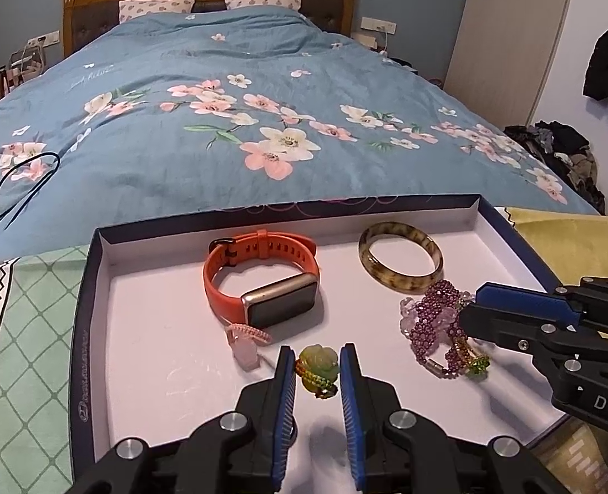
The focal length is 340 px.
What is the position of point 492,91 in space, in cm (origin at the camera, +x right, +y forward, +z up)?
(124.1, 186.6, 106.3)

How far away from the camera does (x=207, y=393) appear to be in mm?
151

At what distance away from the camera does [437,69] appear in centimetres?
226.3

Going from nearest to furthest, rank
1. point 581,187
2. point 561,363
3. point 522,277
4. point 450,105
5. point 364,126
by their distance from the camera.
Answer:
point 561,363, point 522,277, point 364,126, point 450,105, point 581,187

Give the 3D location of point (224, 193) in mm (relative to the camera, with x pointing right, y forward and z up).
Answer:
(-95, 398, 65)

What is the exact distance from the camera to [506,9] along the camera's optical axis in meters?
1.525

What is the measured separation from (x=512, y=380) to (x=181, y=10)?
207.0 cm

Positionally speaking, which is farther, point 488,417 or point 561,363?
point 488,417

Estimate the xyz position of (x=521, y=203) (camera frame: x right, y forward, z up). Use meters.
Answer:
(0.388, 0.523, 0.084)

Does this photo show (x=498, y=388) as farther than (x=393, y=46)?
No

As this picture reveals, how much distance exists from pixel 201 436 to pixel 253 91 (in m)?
0.769

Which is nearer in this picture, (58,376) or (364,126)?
(58,376)

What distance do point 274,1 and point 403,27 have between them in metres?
0.992

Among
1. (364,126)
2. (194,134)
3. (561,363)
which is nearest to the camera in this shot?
(561,363)

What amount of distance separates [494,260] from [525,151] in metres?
0.749

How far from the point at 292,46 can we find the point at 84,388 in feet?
5.245

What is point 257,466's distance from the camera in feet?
0.219

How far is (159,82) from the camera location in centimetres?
63.4

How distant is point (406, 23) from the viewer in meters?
1.969

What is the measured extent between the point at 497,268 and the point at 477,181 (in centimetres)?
36.4

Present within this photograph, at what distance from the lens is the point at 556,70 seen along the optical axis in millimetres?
1333

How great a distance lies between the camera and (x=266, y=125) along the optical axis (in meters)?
0.528

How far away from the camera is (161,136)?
43.6cm
